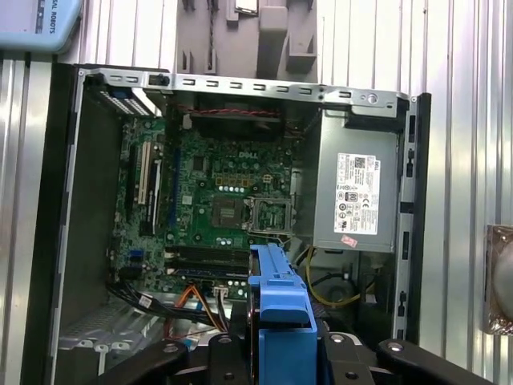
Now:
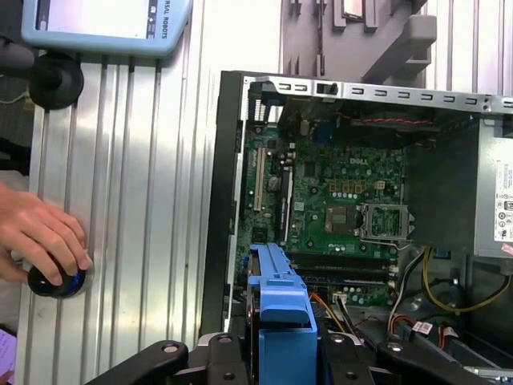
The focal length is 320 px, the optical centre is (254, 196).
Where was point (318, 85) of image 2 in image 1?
[150, 76]
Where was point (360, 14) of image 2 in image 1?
[254, 8]
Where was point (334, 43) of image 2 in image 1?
[229, 38]
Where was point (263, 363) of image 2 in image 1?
on the gripper
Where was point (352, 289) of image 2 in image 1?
[236, 282]
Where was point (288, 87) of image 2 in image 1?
[120, 79]
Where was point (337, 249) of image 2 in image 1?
[223, 243]
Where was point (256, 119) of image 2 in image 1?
[142, 113]
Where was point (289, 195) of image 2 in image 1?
[157, 188]
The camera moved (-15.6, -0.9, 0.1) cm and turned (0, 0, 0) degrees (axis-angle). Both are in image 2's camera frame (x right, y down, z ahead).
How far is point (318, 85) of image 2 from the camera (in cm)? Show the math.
Match in image 1: (150, 76)
Lens distortion: small
Without the rotation = (150, 76) rotated by (0, 0, 0) degrees = (150, 76)
Parallax in x = 150 - 318 = -168 px
Pixels from centre = 150 - 254 = -104 px
Depth = (focal length × move right - pixels from centre × move ahead) / parallax = (320 × (-15.6) - (-104) × 0.1) / (-168) = (-4992 - (-10.4)) / (-168) = -4981.6 / (-168) = 29.7 cm
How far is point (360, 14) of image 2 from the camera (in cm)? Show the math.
Match in image 1: (254, 8)
Lens distortion: small
Without the rotation = (254, 8) rotated by (0, 0, 0) degrees = (254, 8)
Parallax in x = 254 - 360 = -106 px
Pixels from centre = 254 - 254 = 0 px
Depth = (focal length × move right - pixels from centre × move ahead) / parallax = (320 × (-15.6) - 0 × 0.1) / (-106) = (-4992 - 0) / (-106) = -4992 / (-106) = 47.1 cm
